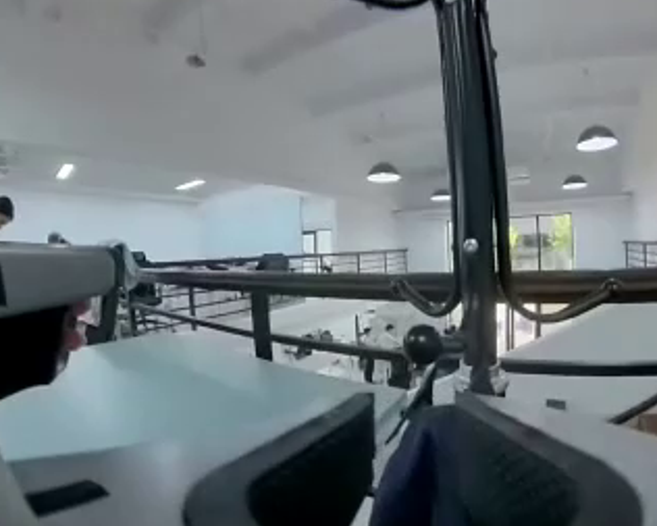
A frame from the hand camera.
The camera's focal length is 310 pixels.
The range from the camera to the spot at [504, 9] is 242 cm.
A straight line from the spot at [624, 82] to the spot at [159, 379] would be 588 cm long.
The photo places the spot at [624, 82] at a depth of 279 cm.
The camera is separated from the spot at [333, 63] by 399 cm.
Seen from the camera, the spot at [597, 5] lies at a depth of 188 cm.
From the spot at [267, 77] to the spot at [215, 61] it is 82 cm.
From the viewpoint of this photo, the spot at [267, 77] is 438 cm away.
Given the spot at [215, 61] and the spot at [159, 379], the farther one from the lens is the spot at [215, 61].
